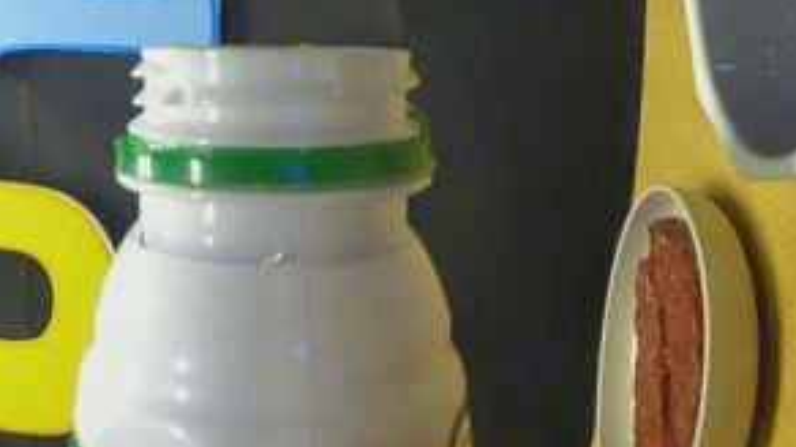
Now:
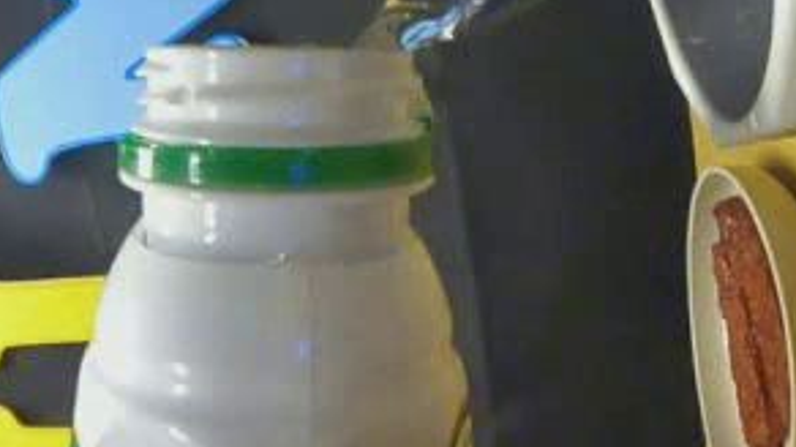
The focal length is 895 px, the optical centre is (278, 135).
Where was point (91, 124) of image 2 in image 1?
[43, 29]
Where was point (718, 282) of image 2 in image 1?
[639, 297]
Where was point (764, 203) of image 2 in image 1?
[705, 229]
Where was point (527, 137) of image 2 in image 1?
[467, 116]
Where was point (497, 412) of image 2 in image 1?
hidden
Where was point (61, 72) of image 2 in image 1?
out of view
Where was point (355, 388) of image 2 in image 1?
moved
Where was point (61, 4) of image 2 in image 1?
out of view
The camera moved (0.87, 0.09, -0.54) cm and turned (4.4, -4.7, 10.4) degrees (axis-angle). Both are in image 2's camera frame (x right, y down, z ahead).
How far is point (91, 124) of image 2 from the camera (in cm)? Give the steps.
Same point in image 1: (43, 29)
Lens distortion: too large to triangulate
Depth by eye ≈ 86.1 cm
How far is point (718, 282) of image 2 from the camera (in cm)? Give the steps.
Same point in image 1: (639, 297)
Lens distortion: too large to triangulate
Depth by eye ≈ 32.1 cm
